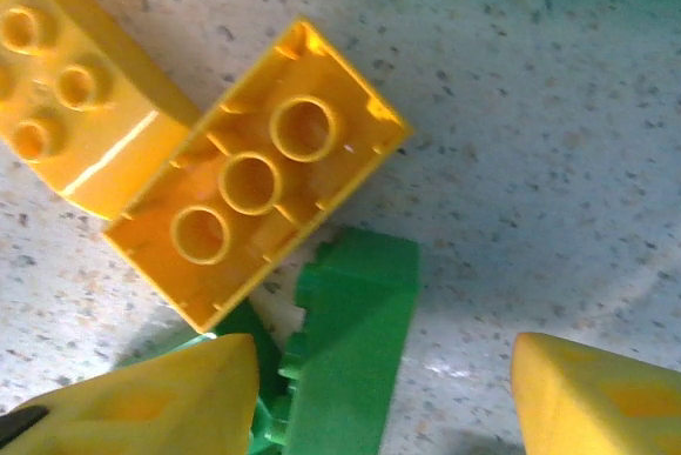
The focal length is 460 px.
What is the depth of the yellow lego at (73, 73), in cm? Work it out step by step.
Physical size ≈ 3.6 cm
Endpoints: (6, 141), (119, 28)
Size in the image = sqrt((119 - 6)^2 + (141 - 28)^2) = 160 px
Distance from the camera = focal length * physical size / size in the image = 460 * 3.6 / 160 = 10.3 cm
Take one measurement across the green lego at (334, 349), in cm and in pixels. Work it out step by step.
Physical size ≈ 2.3 cm
Endpoints: (290, 339), (398, 364)
Size in the image = sqrt((398 - 290)^2 + (364 - 339)^2) = 111 px
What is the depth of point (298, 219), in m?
0.10
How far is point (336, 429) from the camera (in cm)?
9.2
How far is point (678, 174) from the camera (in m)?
0.11
